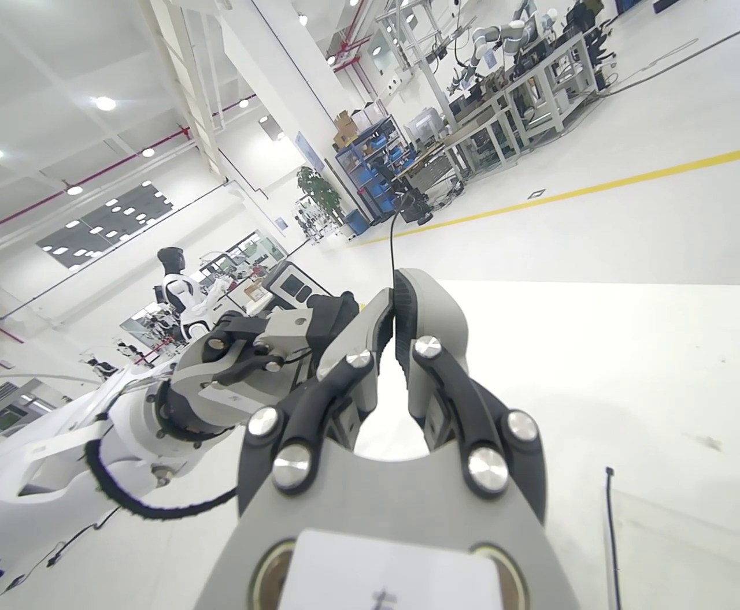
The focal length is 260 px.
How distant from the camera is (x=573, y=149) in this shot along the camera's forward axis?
2554 mm

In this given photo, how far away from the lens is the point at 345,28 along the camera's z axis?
5.612 metres

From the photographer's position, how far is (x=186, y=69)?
4211 mm

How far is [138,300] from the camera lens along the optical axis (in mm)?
5086

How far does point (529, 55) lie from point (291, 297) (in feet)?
13.857

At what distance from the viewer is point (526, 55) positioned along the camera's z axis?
9.921ft

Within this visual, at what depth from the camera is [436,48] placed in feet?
11.615

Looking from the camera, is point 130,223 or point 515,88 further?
point 130,223

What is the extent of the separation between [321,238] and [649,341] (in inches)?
253.16

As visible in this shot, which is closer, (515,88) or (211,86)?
(515,88)

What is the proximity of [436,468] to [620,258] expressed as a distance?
1.638 m

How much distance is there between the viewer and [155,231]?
5336 millimetres

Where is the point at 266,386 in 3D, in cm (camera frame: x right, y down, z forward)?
(-7.9, 6.3, 16.0)

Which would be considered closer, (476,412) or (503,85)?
(476,412)

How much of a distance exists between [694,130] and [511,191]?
1.249 m

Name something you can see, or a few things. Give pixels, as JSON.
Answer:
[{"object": "zip tie", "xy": [392, 232]}]

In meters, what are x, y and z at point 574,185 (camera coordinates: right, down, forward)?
(1.442, -0.793, 2.028)

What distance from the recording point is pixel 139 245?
5196mm
